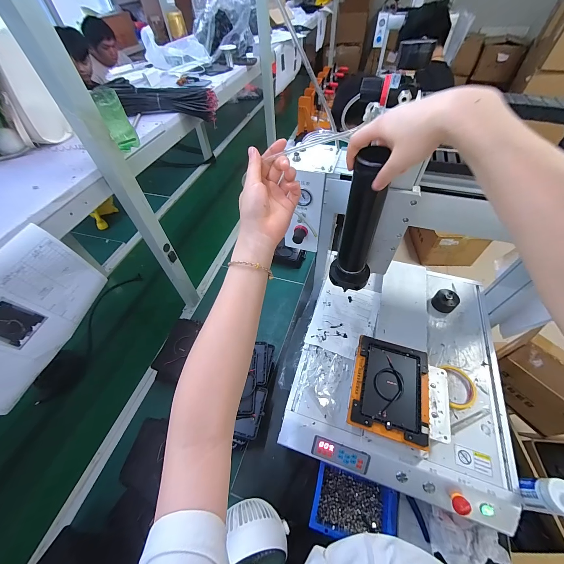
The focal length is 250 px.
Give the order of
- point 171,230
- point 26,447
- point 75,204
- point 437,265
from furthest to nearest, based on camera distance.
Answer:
1. point 437,265
2. point 171,230
3. point 26,447
4. point 75,204

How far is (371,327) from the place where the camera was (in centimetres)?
67.8

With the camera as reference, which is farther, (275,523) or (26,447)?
(26,447)

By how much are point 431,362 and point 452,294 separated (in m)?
0.21

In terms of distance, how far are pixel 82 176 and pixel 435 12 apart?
2124 millimetres

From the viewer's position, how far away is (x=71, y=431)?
2.631 ft

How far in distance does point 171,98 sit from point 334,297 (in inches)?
29.10

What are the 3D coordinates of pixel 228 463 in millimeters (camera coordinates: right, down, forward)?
(-54, 182, 248)

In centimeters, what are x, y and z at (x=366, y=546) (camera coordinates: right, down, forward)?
(13.6, 42.7, 39.8)

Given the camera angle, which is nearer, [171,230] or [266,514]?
[266,514]

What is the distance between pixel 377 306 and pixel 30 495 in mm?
1148

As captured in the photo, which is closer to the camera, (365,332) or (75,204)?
(75,204)

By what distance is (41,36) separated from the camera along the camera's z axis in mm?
353

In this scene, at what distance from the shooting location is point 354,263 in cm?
47.6

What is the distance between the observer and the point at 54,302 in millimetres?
484

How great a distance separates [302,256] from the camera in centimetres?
109.0

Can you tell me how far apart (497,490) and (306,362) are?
42.6 centimetres

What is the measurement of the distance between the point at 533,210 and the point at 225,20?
1.55 metres

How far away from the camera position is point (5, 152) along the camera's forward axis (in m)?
0.56

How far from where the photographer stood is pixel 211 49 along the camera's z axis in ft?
3.55

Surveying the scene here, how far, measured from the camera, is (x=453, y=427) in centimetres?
53.2

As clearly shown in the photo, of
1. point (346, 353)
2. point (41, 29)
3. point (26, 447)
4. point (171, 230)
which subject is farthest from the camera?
point (171, 230)

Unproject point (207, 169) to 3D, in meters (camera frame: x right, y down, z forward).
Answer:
(-0.531, -0.796, 1.752)
